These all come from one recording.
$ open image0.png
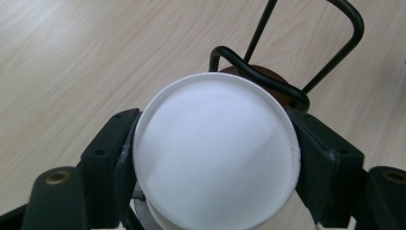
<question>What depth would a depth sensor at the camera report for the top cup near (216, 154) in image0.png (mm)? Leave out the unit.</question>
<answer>74</answer>
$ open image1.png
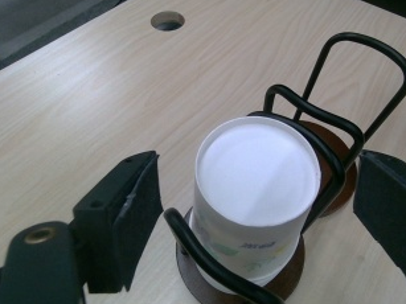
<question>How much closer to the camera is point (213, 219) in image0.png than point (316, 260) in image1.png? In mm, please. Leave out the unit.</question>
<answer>168</answer>
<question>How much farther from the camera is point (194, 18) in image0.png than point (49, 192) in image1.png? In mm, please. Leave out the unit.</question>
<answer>43</answer>
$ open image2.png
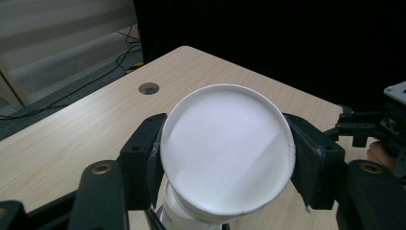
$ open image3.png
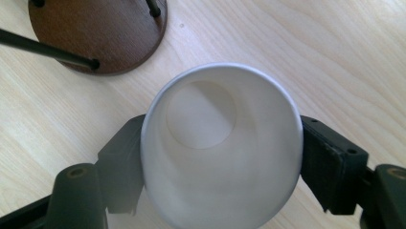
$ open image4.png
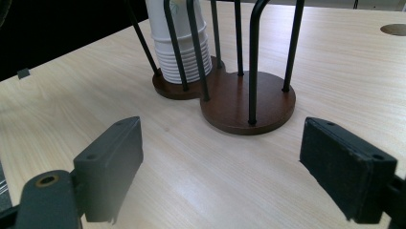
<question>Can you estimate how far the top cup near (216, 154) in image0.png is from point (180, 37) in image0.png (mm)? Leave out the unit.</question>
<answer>264</answer>
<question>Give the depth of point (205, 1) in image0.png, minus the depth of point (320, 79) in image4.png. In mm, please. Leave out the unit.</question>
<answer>79</answer>
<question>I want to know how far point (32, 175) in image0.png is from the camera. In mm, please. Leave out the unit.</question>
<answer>239</answer>
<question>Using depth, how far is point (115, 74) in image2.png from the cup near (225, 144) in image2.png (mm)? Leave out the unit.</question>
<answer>1783</answer>
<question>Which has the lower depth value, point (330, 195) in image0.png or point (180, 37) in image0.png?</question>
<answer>point (330, 195) in image0.png</answer>
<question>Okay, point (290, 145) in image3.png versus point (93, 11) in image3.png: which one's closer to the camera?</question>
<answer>point (290, 145) in image3.png</answer>
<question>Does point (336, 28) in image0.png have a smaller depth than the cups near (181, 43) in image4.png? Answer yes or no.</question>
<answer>no</answer>
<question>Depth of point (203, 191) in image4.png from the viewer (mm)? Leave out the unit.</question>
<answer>171</answer>
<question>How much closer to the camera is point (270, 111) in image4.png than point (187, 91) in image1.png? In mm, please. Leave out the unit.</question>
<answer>132</answer>
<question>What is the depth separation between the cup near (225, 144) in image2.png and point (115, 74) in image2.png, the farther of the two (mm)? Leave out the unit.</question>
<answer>1598</answer>
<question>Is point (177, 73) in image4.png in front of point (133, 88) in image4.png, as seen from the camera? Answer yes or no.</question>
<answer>yes</answer>
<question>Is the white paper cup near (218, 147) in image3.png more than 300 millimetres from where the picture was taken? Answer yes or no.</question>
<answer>no</answer>
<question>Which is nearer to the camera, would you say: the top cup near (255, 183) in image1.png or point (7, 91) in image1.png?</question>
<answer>top cup near (255, 183) in image1.png</answer>
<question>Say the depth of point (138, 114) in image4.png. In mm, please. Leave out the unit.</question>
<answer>263</answer>
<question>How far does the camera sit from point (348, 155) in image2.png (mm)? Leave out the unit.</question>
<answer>403</answer>
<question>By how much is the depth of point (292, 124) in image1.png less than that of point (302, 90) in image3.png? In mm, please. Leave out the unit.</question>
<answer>29</answer>
